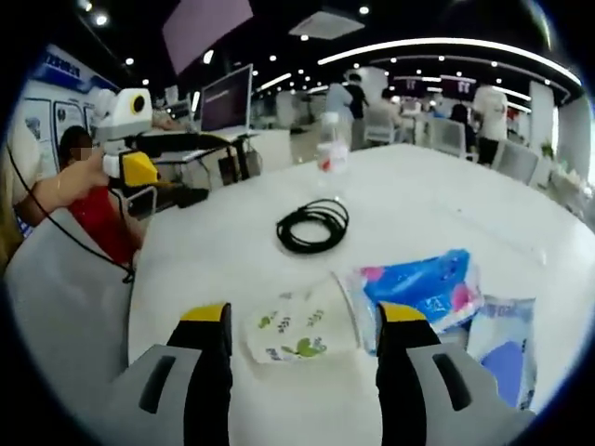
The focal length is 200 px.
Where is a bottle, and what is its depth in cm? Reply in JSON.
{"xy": [333, 149], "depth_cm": 34.3}
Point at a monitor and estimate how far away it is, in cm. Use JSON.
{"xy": [226, 98], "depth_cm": 57.8}
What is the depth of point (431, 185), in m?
0.424
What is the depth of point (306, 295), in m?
0.134
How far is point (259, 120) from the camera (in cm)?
440.7
